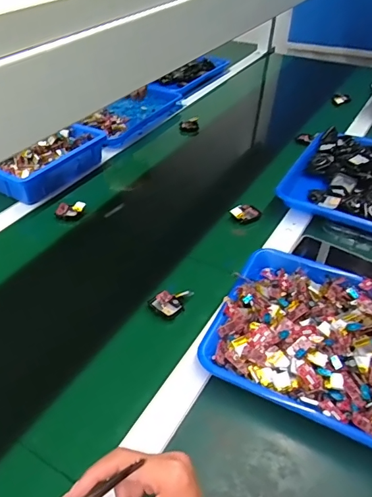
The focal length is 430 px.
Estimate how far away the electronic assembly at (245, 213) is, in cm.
75.6
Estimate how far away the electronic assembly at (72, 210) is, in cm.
77.8
